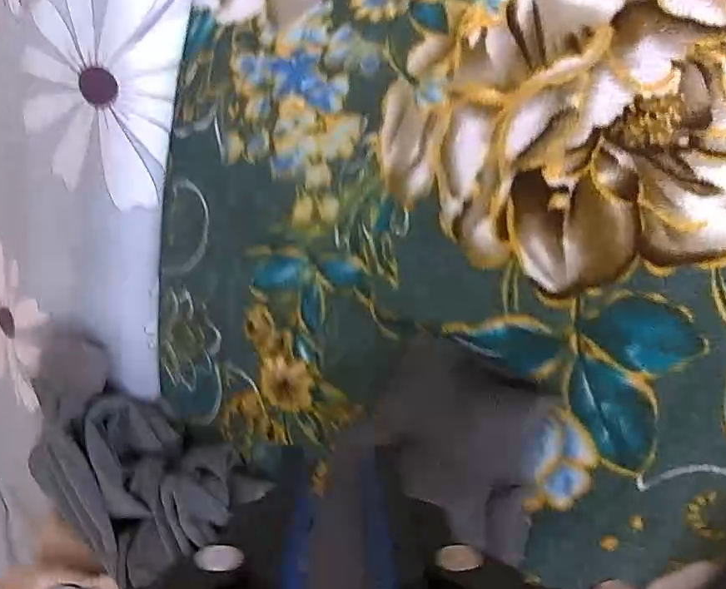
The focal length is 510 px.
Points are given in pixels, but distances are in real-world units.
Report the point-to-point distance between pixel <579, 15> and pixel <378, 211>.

5.0 inches

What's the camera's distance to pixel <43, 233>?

12.9 inches

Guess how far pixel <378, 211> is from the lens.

9.2 inches

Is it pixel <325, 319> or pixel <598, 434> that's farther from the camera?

pixel <325, 319>

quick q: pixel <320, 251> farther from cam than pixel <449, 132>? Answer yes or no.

yes

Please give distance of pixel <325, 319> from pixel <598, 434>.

5.6 inches

